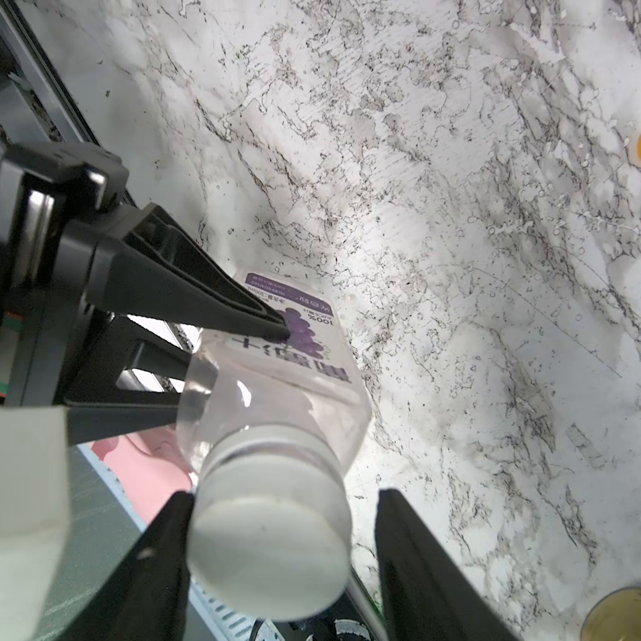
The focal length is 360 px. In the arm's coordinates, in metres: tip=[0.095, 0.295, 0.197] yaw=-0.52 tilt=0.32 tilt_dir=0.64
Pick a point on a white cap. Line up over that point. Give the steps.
White cap: pixel (271, 517)
Where the gripper would land: (294, 515)
Gap right in the image ≈ -0.007 m
Gap up in the image ≈ 0.009 m
Image right, in the arm's axes = (cos(yaw), sin(yaw)) = (cos(-0.52), sin(-0.52)) = (0.868, -0.497)
Image up, in the arm's axes = (-sin(yaw), cos(yaw)) = (0.497, 0.868)
Move = gap right * image right + gap up * image up = -0.007 * (0.868, -0.497) + 0.009 * (0.497, 0.868) = (-0.002, 0.011) m
Target = tip + move = (0.095, 0.295) + (-0.002, 0.011) = (0.093, 0.306) m
Length of the move = sqrt((-0.002)^2 + 0.011^2) = 0.011 m
Lined up before moving (within 0.02 m)? 0.011 < 0.02, so yes
